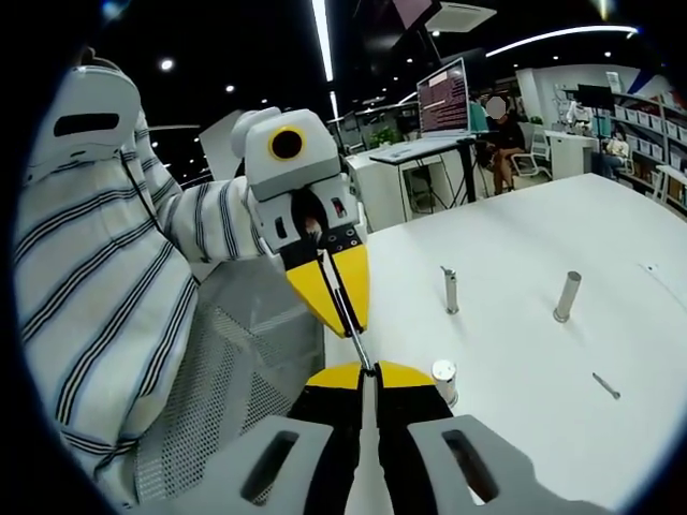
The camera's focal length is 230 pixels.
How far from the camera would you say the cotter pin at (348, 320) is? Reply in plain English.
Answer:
From the viewpoint of this photo, the cotter pin at (348, 320) is 11.6 centimetres away.
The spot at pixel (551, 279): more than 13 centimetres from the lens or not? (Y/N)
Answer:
Y.
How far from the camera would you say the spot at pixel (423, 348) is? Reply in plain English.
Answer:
The depth at the spot at pixel (423, 348) is 24.7 centimetres.
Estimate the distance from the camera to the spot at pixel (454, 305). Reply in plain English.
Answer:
From where the picture was taken, the spot at pixel (454, 305) is about 27.1 centimetres away.
